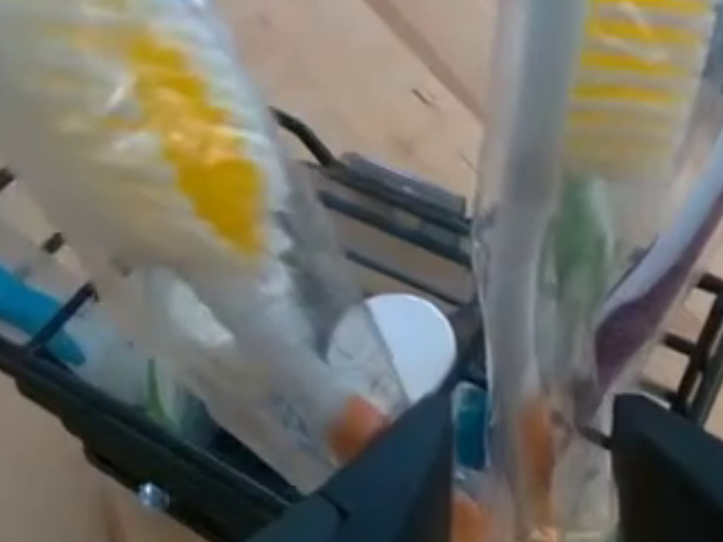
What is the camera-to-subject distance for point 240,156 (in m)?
0.106

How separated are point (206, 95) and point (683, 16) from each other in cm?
6.5

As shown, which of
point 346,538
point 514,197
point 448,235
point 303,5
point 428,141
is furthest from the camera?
point 303,5

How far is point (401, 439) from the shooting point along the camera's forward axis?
0.088m

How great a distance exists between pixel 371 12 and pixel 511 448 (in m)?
0.280

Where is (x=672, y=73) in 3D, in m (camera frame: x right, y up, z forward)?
(0.042, 0.027, 0.094)

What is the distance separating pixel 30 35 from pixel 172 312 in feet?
0.132

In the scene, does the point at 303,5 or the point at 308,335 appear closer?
the point at 308,335

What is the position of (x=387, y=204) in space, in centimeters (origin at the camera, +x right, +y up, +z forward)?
(0.6, 1.4, 15.5)

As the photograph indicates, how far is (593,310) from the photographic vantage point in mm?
107

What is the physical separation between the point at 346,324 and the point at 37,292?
0.069m

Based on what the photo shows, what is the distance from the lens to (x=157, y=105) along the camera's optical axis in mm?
103

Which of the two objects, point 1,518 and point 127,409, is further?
point 1,518

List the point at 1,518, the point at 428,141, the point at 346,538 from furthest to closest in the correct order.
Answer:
the point at 428,141 > the point at 1,518 > the point at 346,538

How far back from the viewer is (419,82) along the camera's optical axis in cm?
31.6

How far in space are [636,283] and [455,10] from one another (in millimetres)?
264

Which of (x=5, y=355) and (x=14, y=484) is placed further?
(x=14, y=484)

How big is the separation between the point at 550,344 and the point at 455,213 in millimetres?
49

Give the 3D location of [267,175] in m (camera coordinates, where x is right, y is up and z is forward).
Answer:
(-0.013, 0.014, 0.109)

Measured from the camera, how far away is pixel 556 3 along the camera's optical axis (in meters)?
0.091

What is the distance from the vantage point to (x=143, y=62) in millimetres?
102

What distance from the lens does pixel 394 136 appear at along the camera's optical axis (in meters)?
0.299

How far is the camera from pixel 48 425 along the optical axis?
0.246m
